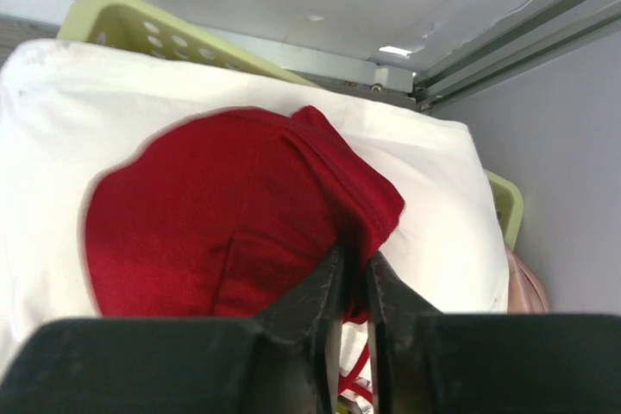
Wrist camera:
Hey, if I nudge the gripper 3 inches forward, are the fingertips going to end up short of the yellow basket at pixel (125, 25)? (yes/no) -> yes
Up or down in the image: which way must the yellow basket at pixel (125, 25) move to reach the white cloth at pixel (92, 97)? -> down
gripper moves left: farther from the yellow basket at pixel (125, 25)? (yes/no) -> no
Would moving the gripper ahead by 4.4 inches leave its fingertips short of the white cloth at pixel (92, 97)? (yes/no) -> no
Should the robot move its gripper left or right to get away from the white cloth at pixel (92, 97)? -> right
